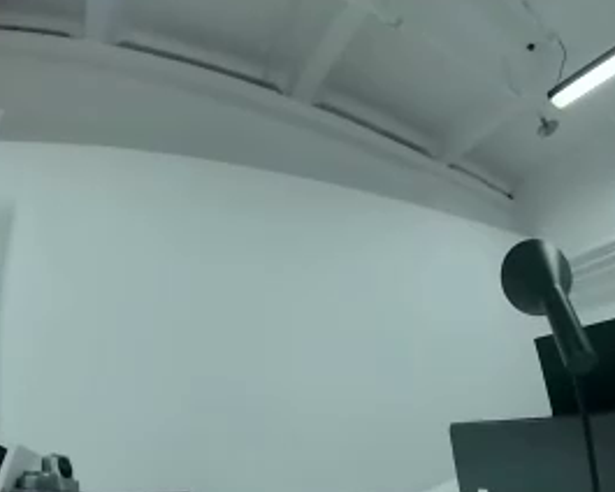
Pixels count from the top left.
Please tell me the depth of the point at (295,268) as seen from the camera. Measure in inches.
About 77.2 inches
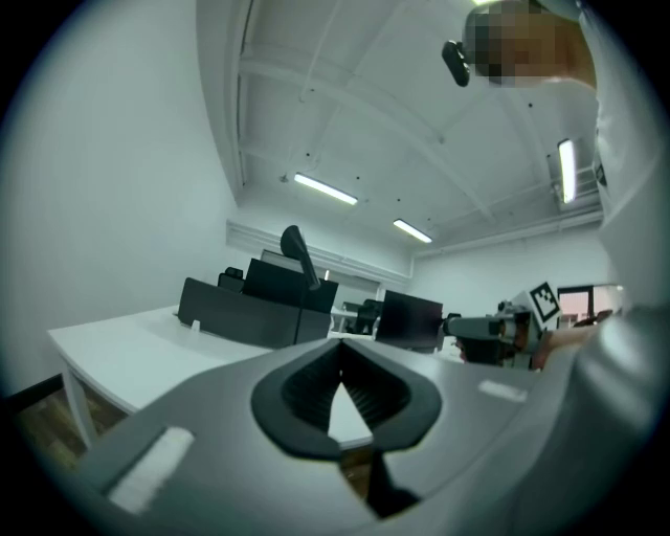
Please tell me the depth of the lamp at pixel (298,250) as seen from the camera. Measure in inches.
About 25.6 inches
